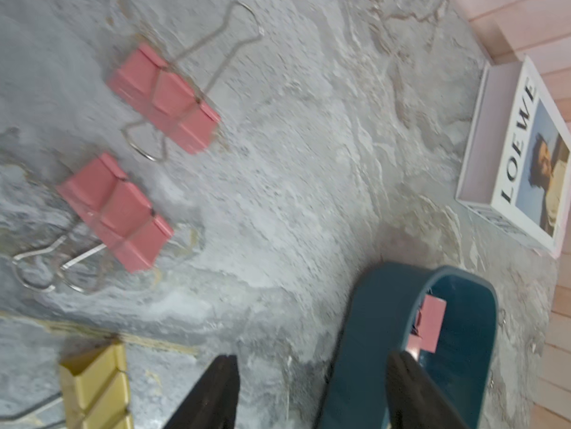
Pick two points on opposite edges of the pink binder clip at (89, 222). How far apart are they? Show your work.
True size ≈ 4.8 cm
Edges: (59, 185), (129, 271)
Apparent size = √((129 − 59)² + (271 − 185)²) = 111 px
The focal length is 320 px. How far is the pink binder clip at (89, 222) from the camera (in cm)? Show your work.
Distance from the camera = focal length × true size ÷ apparent size = 320 × 4.8 ÷ 111 = 13.8 cm
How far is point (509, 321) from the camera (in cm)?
51.0
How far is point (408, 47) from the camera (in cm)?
29.2
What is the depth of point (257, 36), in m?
0.198
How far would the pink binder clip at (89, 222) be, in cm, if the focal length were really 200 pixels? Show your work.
Distance from the camera = focal length × true size ÷ apparent size = 200 × 4.8 ÷ 111 = 8.6 cm
